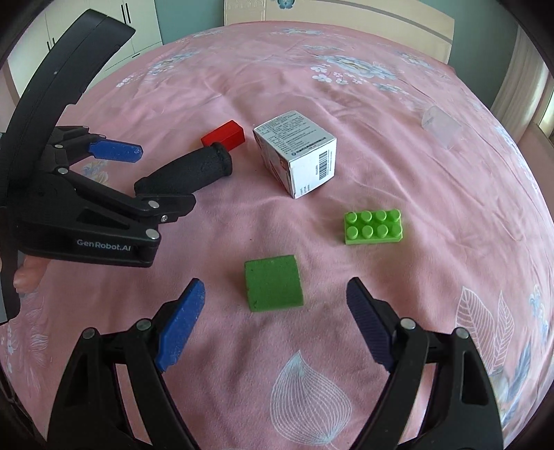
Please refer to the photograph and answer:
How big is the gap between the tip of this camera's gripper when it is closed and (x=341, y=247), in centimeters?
5.8

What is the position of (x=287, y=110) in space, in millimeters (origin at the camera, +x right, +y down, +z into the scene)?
(16, -150, 246)

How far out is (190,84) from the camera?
12.66 inches

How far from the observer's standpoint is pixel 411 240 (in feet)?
0.476

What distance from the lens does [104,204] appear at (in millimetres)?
82

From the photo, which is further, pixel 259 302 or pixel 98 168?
pixel 98 168

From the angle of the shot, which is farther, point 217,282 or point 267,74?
point 267,74

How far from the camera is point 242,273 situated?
0.143 metres

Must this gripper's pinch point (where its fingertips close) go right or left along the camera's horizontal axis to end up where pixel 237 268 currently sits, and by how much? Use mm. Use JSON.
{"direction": "left", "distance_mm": 27}

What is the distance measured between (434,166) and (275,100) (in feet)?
0.750

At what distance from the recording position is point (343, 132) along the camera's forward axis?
216 mm

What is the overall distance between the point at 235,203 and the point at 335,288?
103mm

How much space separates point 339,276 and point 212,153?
5.41 inches

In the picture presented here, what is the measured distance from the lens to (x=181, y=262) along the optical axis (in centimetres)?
14.6

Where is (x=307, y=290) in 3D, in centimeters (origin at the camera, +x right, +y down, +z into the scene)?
(2.2, 4.2, 13.6)

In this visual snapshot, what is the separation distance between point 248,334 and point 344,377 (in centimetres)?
6.7

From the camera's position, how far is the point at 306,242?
15.5 cm

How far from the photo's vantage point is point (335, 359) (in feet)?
0.358

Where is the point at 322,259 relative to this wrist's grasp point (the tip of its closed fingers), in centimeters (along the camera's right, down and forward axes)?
(3.3, -1.3, 1.8)

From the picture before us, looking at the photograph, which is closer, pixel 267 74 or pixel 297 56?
pixel 267 74

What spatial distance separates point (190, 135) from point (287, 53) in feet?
1.476

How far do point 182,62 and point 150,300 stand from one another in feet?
2.211

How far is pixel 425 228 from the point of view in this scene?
0.494 ft

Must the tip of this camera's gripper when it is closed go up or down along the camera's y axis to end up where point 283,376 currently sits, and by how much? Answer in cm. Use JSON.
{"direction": "down", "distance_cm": 5.3}

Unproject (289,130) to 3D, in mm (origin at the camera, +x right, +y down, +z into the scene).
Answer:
(12, -76, 156)

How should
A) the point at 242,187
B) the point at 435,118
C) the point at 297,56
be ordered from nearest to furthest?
1. the point at 242,187
2. the point at 435,118
3. the point at 297,56

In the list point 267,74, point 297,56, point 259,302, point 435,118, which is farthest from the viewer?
point 297,56
